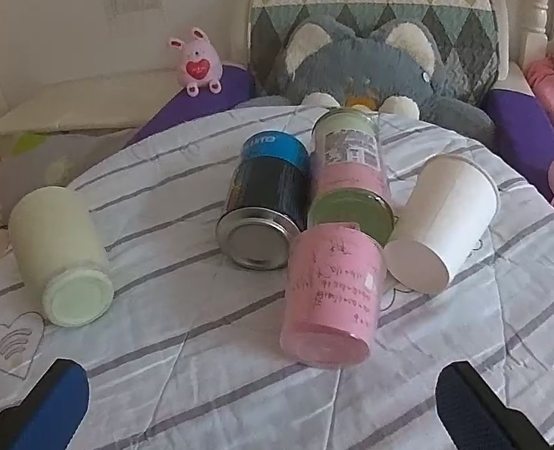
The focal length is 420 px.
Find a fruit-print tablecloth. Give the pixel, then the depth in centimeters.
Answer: no fruit-print tablecloth visible
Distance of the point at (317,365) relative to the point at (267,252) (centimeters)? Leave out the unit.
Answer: 9.6
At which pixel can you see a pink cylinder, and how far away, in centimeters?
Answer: (332,298), 22.7 centimetres
